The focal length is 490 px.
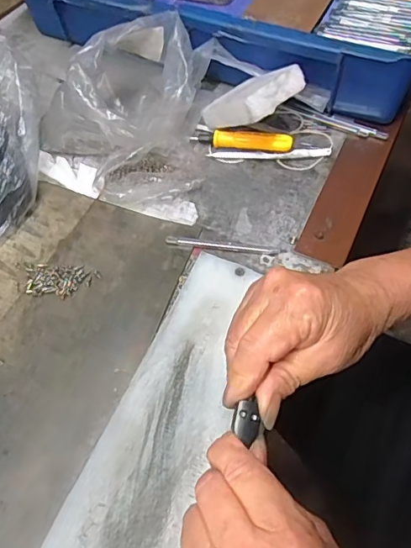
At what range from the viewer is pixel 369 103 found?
450mm

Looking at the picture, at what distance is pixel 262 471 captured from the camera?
0.227 metres

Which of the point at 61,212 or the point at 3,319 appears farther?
the point at 61,212

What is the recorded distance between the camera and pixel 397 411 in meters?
0.443

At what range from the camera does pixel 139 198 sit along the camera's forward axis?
0.406m

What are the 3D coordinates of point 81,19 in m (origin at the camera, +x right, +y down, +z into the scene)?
(-0.125, -0.256, 0.479)

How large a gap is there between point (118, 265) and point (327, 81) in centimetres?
23.7

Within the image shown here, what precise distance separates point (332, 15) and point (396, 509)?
0.464m

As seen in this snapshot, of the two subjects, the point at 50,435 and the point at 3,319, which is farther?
the point at 3,319

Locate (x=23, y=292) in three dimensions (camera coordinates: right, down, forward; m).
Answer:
(-0.144, 0.015, 0.376)

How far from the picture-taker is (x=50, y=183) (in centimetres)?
42.9

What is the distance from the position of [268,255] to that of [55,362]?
18.1cm

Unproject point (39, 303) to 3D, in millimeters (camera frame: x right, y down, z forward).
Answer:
(-130, 23, 370)

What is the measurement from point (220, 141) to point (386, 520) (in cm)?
33.5

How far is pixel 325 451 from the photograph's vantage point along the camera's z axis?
1.471 feet

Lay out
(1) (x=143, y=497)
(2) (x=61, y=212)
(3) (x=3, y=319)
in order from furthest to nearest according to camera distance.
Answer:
(2) (x=61, y=212) → (3) (x=3, y=319) → (1) (x=143, y=497)

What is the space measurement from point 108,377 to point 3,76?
0.812 feet

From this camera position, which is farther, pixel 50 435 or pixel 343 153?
pixel 343 153

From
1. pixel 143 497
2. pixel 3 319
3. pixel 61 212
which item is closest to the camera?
pixel 143 497

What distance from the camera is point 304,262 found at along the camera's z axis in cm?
38.4

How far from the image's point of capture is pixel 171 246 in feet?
1.290

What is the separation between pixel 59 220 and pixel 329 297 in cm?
24.9

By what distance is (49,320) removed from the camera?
364mm
